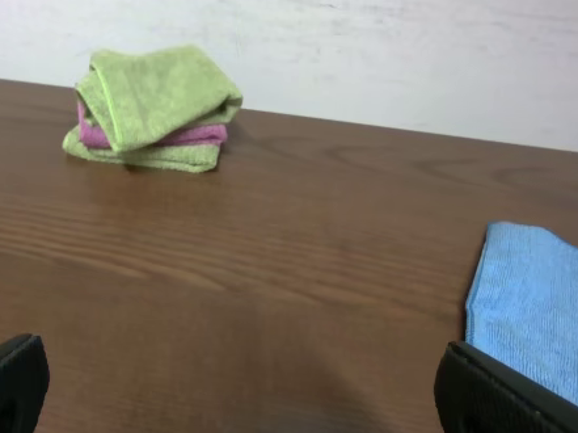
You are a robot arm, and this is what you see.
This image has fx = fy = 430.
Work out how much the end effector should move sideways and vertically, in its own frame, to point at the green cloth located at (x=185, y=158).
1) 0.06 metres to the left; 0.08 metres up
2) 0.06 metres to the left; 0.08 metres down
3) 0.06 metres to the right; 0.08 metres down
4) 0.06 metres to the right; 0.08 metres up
2
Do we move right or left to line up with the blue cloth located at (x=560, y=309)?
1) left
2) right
2
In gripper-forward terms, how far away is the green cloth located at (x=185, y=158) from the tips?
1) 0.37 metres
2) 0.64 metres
1
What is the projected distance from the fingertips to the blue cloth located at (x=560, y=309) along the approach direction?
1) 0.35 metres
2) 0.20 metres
2
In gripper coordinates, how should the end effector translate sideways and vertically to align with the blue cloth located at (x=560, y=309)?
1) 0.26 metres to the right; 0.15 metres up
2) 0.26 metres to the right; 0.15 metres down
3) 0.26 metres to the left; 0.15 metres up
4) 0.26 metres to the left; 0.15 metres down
2
